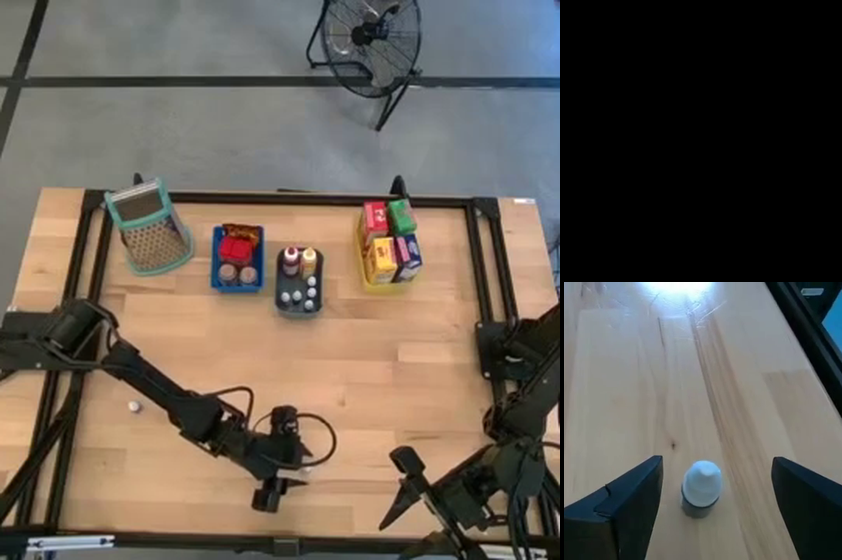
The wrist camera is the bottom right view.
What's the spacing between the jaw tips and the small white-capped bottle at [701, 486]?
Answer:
Distance is 0.012 m.
